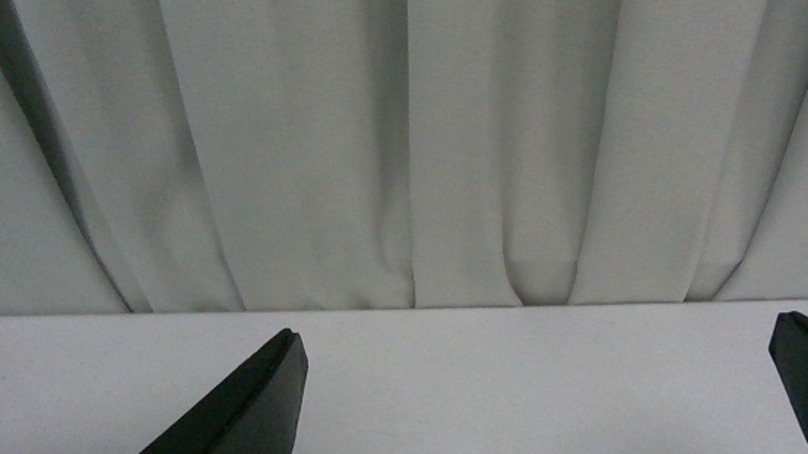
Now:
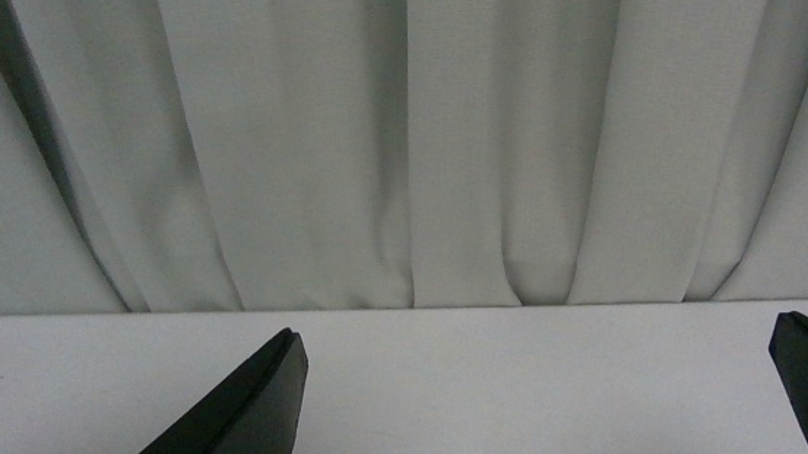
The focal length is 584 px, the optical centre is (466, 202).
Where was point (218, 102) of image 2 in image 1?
[219, 102]
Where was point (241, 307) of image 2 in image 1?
[243, 307]
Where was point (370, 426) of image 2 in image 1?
[371, 427]
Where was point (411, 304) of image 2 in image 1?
[412, 304]
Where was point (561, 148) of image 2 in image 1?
[562, 147]
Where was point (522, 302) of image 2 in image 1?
[523, 303]
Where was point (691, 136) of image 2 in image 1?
[692, 136]
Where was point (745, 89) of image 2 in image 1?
[746, 89]
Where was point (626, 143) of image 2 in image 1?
[626, 143]
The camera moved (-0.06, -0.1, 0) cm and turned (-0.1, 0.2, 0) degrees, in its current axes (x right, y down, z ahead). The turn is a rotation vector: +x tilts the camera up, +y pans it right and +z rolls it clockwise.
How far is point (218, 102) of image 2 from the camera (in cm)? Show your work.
Match in image 1: (219, 102)
Lens distortion: small
With the camera's turn undone = (219, 102) rotated by (0.1, -0.2, 0) degrees = (217, 101)
Parallax in x = 217 − 218 = -1 px, too small to triangulate
Depth by eye ≈ 35.8 cm
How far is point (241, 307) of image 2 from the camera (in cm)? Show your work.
Match in image 1: (243, 307)
Lens distortion: small
With the camera's turn undone = (243, 307) rotated by (0.1, -0.2, 0) degrees = (241, 306)
Parallax in y = 306 − 307 = -1 px, too small to triangulate
Depth by eye ≈ 48.2 cm
